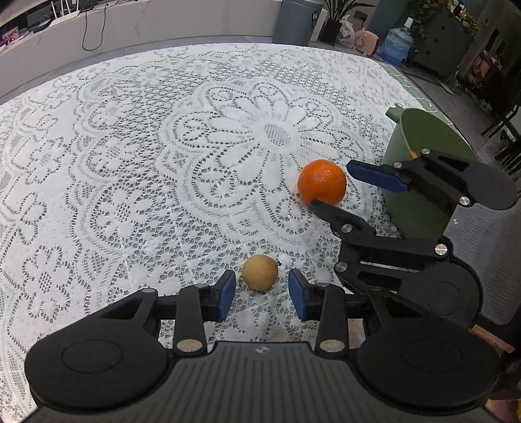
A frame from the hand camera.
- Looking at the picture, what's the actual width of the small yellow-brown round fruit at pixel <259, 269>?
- About 25 mm across.
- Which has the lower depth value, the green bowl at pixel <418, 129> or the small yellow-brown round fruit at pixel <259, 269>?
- the small yellow-brown round fruit
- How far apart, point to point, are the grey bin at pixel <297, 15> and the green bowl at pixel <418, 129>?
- Looks like 1407 mm.
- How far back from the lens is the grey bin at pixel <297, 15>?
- Roughly 1095 mm from the viewpoint.
